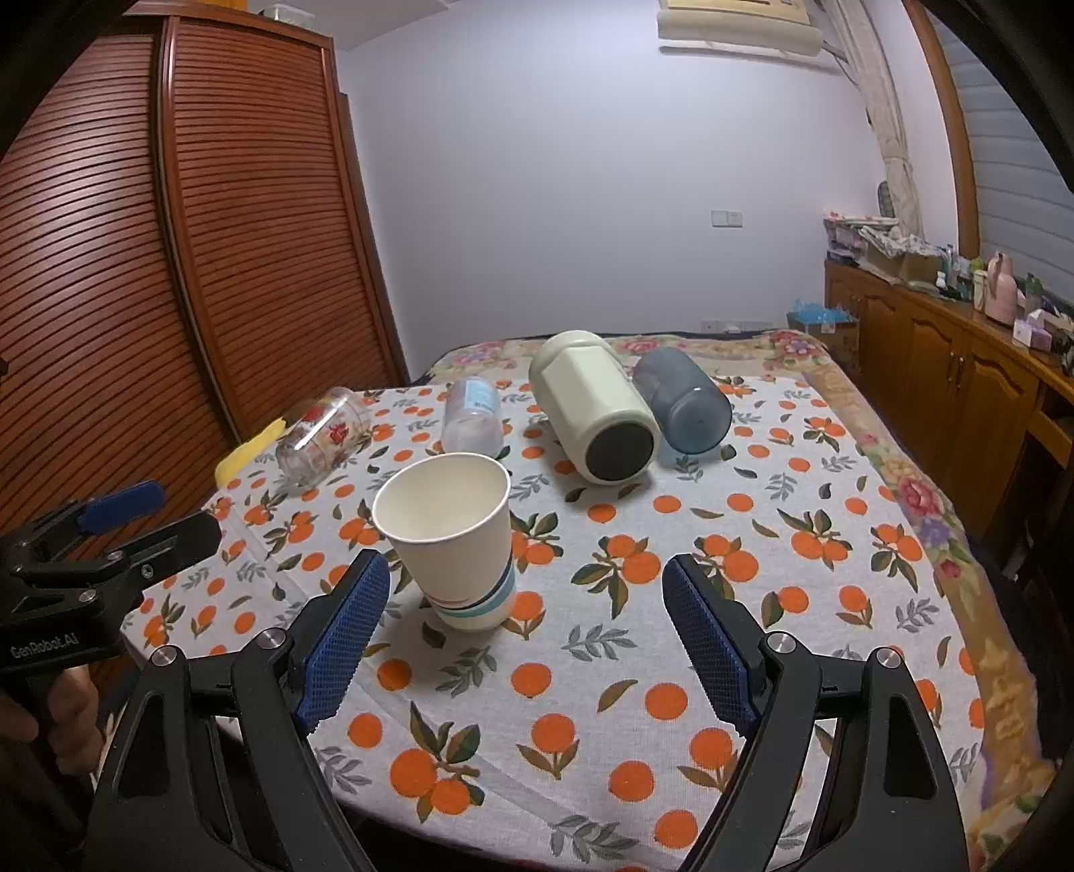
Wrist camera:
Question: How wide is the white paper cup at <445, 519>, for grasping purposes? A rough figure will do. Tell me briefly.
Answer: 55 mm or so.

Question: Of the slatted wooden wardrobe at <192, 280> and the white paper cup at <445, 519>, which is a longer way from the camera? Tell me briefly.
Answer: The slatted wooden wardrobe, I'd say.

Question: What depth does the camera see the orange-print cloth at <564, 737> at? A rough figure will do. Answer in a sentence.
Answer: The depth is 158 mm.

